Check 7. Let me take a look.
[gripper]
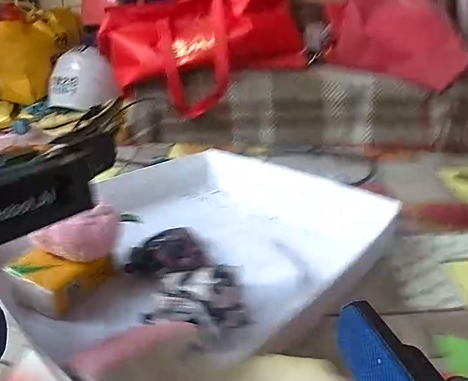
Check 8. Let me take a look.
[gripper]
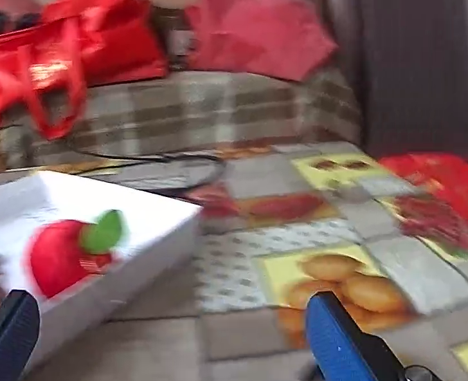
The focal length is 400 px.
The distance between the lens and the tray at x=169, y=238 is 0.315 m.
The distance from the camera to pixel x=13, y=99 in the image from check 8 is 0.680 m.
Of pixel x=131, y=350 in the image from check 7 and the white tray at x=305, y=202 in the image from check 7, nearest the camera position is pixel x=131, y=350 in the image from check 7.
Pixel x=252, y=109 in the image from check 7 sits 0.761 m from the camera.
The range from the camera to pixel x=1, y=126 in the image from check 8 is 0.729 m.
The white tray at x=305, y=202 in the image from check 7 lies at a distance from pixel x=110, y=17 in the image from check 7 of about 0.600 m.
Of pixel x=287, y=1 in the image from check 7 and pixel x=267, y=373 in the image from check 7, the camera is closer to pixel x=267, y=373 in the image from check 7.
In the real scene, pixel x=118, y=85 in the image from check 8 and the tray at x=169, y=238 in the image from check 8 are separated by 0.511 m, point to point.
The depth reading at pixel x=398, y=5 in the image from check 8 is 0.702 m.
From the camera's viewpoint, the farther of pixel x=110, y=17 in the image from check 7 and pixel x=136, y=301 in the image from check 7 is pixel x=110, y=17 in the image from check 7.
